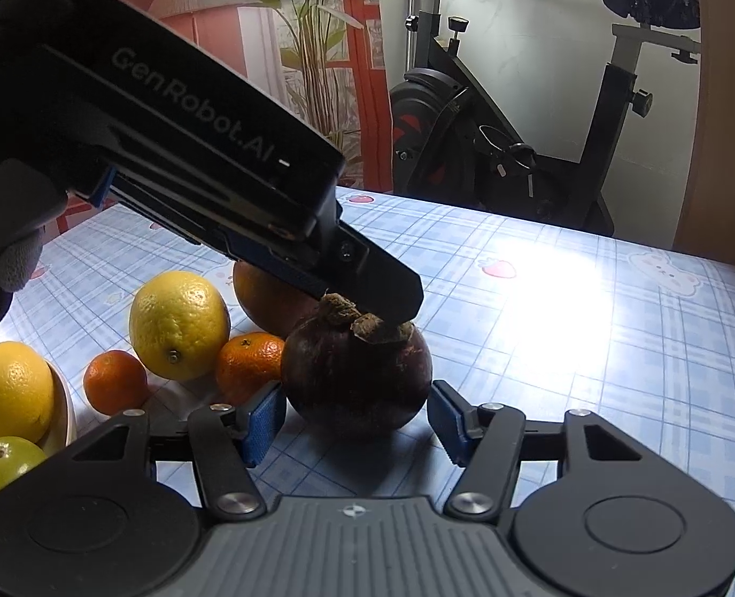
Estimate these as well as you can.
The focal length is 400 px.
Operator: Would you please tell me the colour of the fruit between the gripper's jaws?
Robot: The fruit between the jaws is dark purple.
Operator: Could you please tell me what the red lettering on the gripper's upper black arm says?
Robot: The lettering is grey, not red; it reads "GenRobot.AI".
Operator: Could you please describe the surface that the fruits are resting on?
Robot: The fruits are on a table covered with a light blue and white checked cloth.
Operator: How far is the white dish at 62,407 from where the picture was taken in cm?
Robot: 15.1
